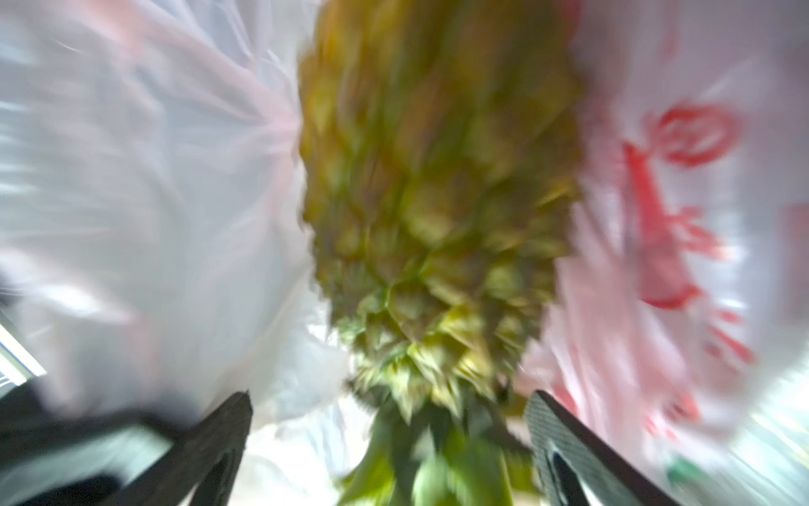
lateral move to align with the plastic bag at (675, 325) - 10 centimeters right
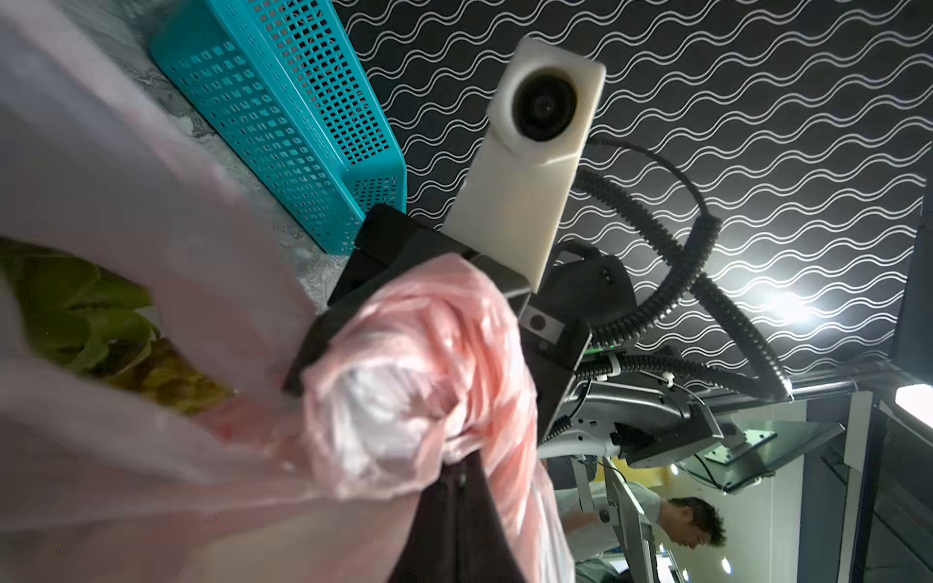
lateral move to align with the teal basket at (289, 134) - 17 centimeters left
